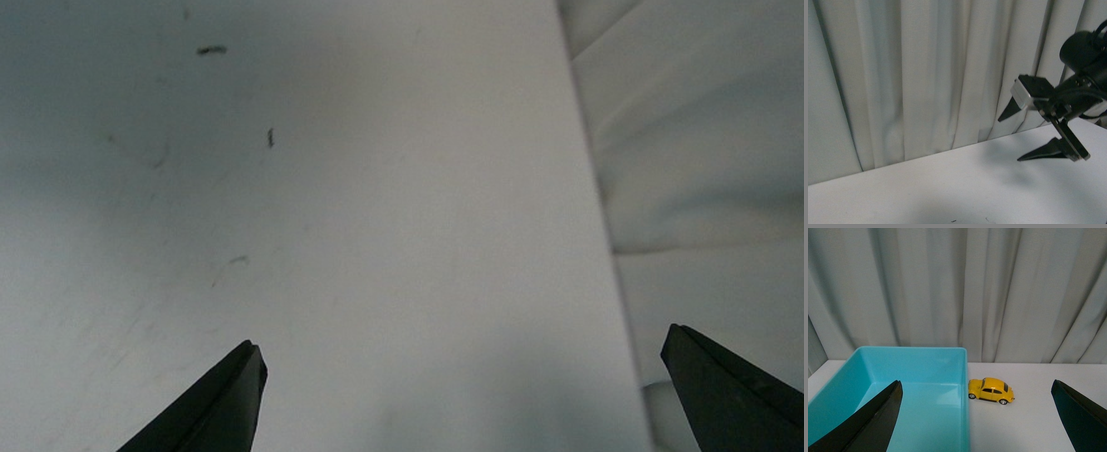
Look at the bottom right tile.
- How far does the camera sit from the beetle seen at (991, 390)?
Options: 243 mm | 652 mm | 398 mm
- 398 mm
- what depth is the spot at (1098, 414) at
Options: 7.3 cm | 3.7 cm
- 7.3 cm
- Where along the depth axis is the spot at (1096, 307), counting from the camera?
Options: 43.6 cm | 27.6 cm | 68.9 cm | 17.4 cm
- 43.6 cm
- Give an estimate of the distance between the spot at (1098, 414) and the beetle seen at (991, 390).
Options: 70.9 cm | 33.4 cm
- 33.4 cm
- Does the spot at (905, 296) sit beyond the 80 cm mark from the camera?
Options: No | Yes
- No
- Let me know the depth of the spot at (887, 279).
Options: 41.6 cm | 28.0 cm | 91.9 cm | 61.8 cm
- 41.6 cm
